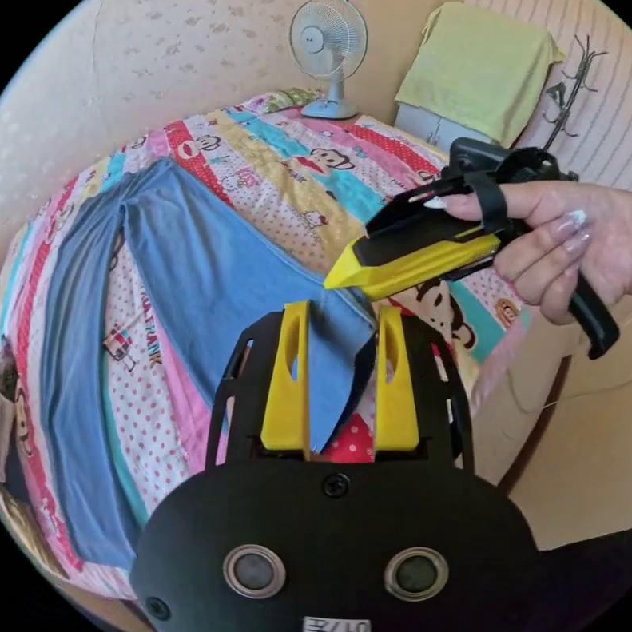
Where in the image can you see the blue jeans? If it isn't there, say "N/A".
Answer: (191, 263)
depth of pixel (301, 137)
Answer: The camera is separated from pixel (301, 137) by 23.5 inches.
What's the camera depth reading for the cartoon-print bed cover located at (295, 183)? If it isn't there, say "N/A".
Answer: The camera sees the cartoon-print bed cover located at (295, 183) at a depth of 17.2 inches.
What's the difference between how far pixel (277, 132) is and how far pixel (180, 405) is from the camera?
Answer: The distance from the camera to pixel (277, 132) exceeds that to pixel (180, 405) by 15.3 inches.
